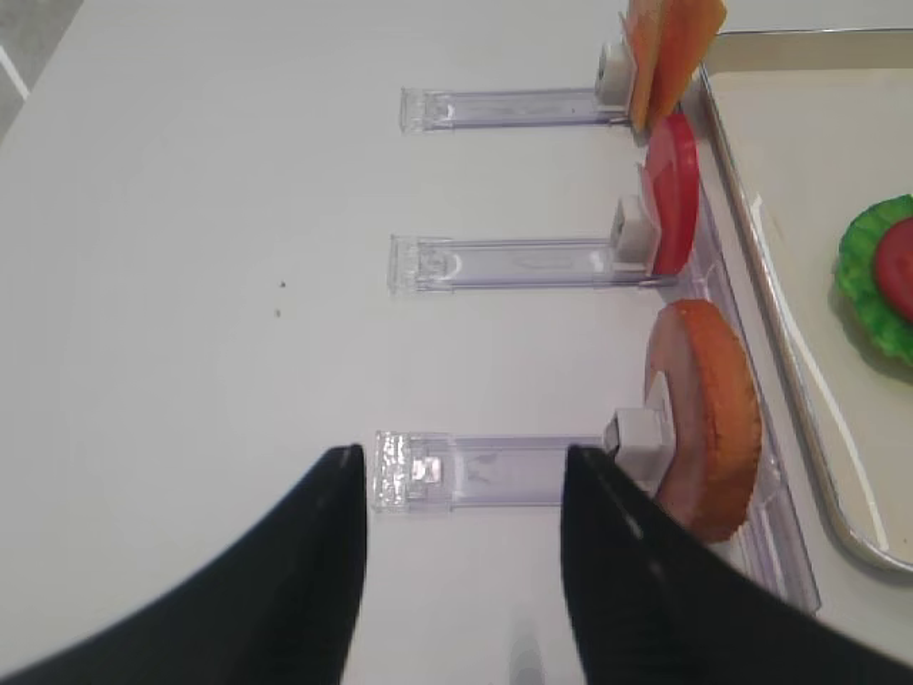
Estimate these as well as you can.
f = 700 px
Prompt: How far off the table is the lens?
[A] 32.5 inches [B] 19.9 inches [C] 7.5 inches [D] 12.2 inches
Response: D

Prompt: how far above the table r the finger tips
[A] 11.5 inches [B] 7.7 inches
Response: B

